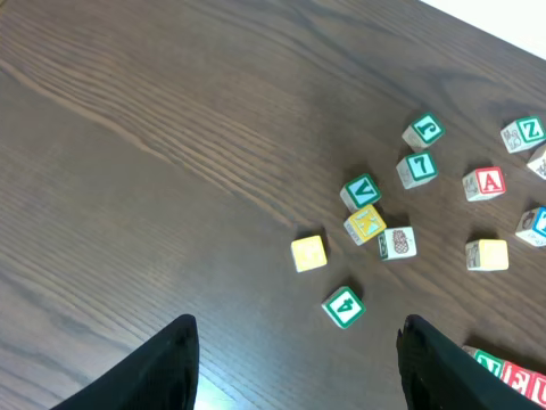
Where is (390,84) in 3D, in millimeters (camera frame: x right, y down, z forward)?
(146, -148, 447)

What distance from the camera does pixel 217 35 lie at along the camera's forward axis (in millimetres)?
466

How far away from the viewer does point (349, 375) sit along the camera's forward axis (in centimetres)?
37.1

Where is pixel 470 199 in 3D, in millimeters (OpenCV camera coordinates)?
(226, -6, 407)

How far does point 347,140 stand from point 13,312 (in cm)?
40.0

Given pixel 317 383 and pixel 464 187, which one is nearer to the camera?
pixel 317 383

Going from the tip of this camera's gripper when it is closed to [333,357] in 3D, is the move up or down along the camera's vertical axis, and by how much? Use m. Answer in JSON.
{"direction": "down", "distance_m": 0.122}

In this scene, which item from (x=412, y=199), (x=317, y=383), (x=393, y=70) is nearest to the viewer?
(x=317, y=383)

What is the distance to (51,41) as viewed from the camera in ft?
1.52

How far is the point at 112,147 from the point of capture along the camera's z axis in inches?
16.98

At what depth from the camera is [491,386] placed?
59 millimetres

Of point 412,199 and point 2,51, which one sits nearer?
point 412,199

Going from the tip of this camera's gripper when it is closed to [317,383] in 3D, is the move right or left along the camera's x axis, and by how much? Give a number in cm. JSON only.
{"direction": "right", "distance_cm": 4.1}

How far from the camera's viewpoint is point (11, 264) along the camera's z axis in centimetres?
40.1

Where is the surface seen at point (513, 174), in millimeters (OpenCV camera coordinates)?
(286, -36, 419)

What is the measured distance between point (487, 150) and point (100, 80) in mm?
470

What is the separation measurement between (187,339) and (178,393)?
12 mm

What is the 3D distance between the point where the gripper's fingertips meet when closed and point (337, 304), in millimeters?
277

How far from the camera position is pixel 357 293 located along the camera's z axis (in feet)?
1.28

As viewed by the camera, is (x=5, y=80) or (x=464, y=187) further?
(x=5, y=80)

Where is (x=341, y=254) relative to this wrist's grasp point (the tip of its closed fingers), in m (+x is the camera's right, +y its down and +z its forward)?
(0.070, 0.020, 0.304)

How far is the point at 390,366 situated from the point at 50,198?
0.41m

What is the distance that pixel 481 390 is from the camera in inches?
2.29

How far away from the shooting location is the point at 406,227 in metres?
0.38

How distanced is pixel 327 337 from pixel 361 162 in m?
0.20

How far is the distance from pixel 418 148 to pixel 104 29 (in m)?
0.41

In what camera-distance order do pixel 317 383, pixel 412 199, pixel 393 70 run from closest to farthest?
1. pixel 317 383
2. pixel 412 199
3. pixel 393 70
